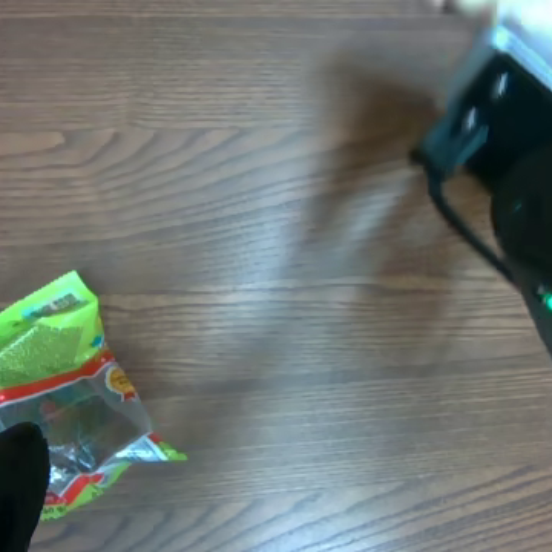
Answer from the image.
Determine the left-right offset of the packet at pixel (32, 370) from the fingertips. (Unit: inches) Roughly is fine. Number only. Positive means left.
7
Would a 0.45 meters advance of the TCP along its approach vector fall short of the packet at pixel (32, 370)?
no
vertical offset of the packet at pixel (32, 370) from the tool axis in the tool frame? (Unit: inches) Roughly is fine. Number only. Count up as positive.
-5
